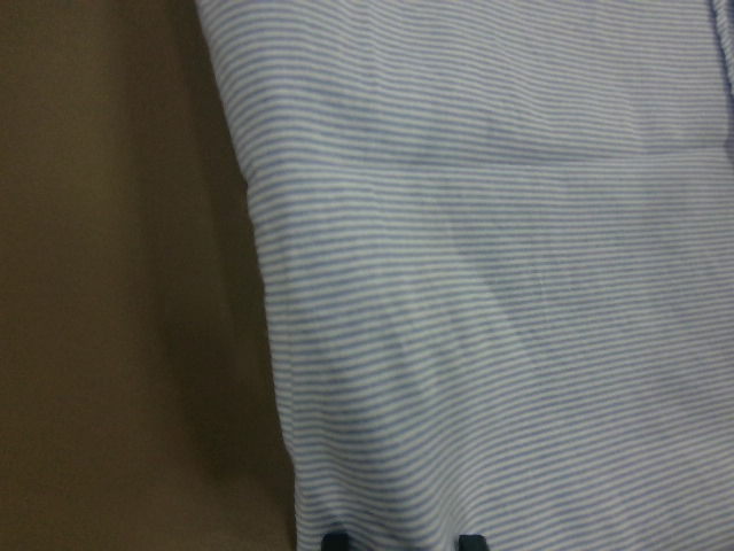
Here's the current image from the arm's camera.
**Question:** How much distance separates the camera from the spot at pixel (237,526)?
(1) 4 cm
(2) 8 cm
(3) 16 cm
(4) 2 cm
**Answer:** 3

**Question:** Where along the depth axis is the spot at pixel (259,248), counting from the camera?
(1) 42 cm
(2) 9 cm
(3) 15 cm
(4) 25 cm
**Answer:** 3

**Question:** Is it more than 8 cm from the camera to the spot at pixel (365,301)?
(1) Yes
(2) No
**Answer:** 1

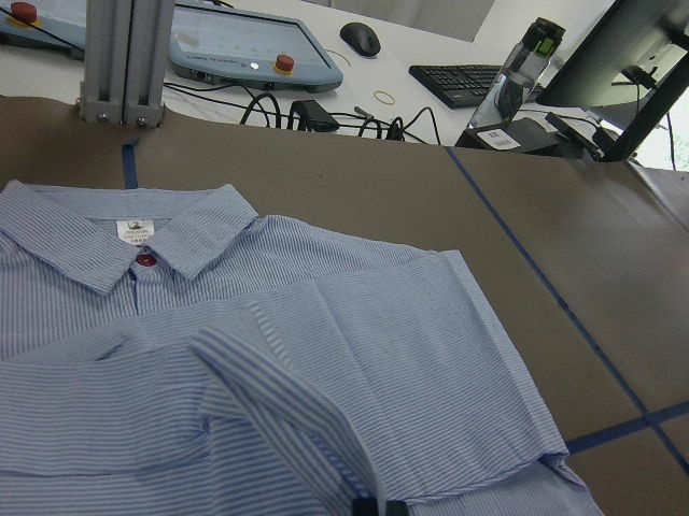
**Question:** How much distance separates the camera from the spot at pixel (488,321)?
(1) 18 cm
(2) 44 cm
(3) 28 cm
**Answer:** 2

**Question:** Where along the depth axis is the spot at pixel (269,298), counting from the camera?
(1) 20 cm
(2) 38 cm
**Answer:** 2

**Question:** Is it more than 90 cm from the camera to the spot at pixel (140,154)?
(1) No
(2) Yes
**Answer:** 1

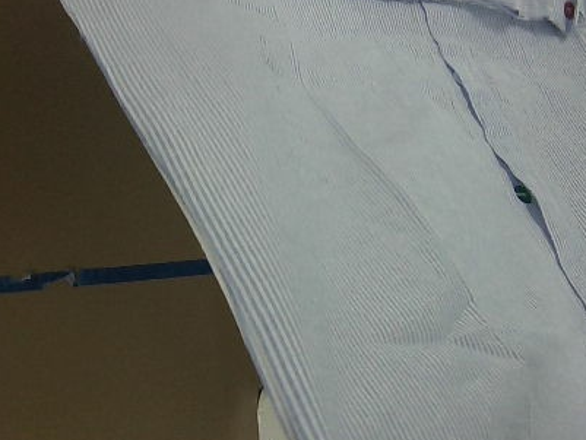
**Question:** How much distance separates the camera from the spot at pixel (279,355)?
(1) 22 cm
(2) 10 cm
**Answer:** 1

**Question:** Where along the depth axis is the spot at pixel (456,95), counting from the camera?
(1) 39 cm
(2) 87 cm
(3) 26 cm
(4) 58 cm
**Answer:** 1

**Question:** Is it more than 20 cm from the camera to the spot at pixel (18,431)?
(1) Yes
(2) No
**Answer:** 1

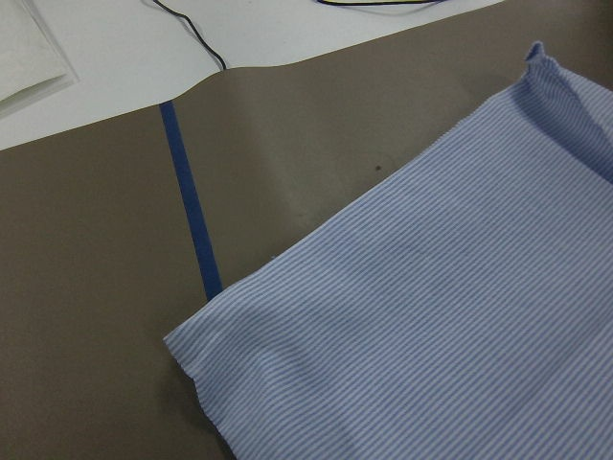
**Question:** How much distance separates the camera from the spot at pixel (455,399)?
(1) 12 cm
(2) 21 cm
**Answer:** 2

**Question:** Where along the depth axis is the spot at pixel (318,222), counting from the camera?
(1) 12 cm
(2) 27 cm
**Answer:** 2

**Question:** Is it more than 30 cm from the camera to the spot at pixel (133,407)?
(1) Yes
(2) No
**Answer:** 2

